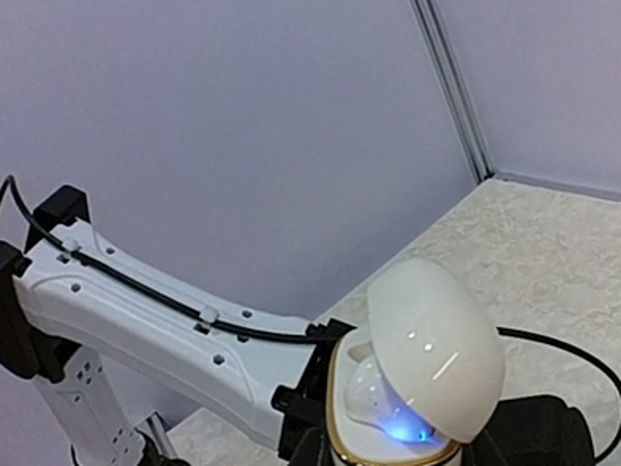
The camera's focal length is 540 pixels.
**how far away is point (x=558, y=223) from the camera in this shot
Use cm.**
74.5 centimetres

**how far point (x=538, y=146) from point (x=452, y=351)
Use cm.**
86.4 centimetres

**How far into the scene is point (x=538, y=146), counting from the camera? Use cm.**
84.4 centimetres

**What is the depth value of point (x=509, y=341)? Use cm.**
60.6 centimetres

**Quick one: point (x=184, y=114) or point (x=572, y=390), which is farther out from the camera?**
point (x=184, y=114)

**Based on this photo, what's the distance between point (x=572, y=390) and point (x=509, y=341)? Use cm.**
11.5 centimetres

